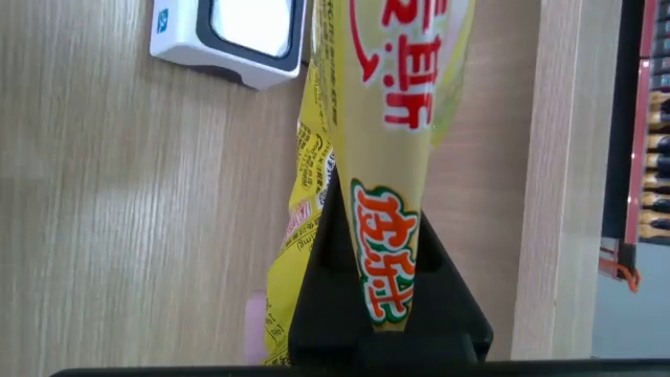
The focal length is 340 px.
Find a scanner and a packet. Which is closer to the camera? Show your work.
Scanner: pixel (232, 38), depth ≈ 26.9 cm
Packet: pixel (378, 136), depth ≈ 5.0 cm
Comparison: 5.0 < 26.9
Answer: packet
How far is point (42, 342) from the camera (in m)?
0.240
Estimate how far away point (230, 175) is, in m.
0.337
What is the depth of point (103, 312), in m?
0.265
